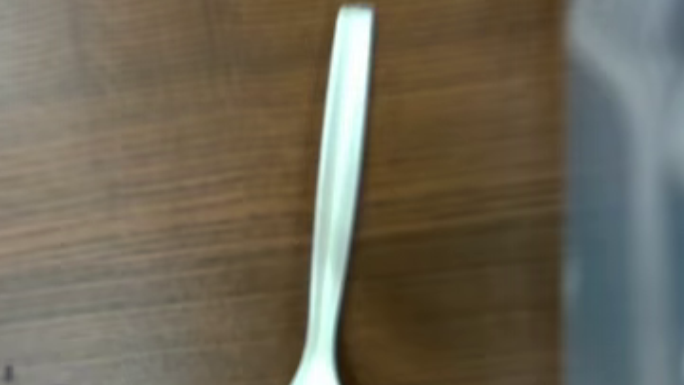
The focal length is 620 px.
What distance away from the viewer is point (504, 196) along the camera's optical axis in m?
0.187

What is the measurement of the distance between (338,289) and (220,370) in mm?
48

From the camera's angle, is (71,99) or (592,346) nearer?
(71,99)

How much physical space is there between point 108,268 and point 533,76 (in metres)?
0.135

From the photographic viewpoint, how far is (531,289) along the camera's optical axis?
0.647ft

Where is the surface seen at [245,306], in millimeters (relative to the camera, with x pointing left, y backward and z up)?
(30, -190, -35)

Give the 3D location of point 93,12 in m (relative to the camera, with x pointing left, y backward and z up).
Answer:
(0.067, -0.160, 0.049)

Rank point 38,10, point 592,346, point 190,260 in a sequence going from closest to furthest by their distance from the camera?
1. point 38,10
2. point 190,260
3. point 592,346

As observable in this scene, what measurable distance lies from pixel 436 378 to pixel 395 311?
28mm

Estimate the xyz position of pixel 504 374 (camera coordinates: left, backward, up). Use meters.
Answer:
(-0.051, -0.205, -0.058)

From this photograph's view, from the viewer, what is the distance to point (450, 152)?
0.595ft

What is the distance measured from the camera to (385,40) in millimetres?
170

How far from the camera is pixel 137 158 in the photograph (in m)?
0.172

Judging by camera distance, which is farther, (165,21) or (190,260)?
(190,260)

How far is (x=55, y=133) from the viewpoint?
168mm

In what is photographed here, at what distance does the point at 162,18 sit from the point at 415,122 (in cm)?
7.6

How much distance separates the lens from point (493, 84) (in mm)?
177

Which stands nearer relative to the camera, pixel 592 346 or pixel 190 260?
pixel 190 260

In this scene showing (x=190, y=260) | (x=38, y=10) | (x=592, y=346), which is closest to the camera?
(x=38, y=10)

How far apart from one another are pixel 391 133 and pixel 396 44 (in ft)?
0.080

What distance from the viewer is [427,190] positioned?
0.604 ft

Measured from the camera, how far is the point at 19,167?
169mm

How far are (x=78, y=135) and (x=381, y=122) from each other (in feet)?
0.285
